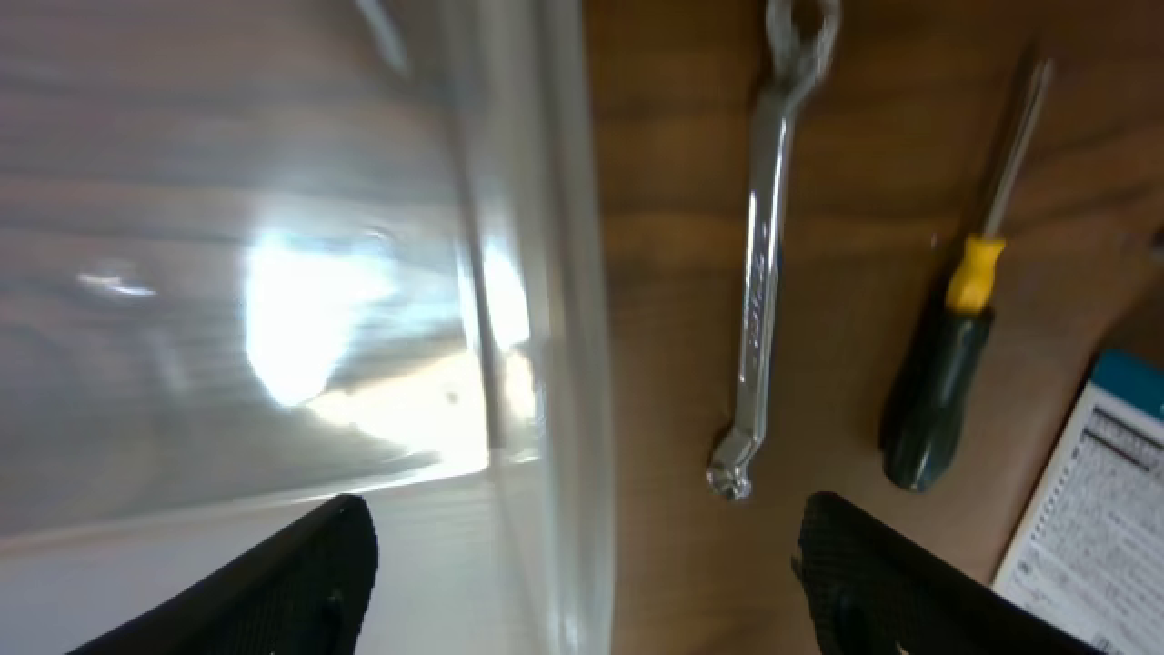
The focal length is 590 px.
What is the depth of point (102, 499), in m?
0.176
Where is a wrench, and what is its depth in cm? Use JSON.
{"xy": [802, 60], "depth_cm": 15.1}
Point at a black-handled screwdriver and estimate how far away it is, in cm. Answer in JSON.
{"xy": [928, 399], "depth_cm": 20.1}
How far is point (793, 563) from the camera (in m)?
0.256
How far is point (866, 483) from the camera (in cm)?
24.0
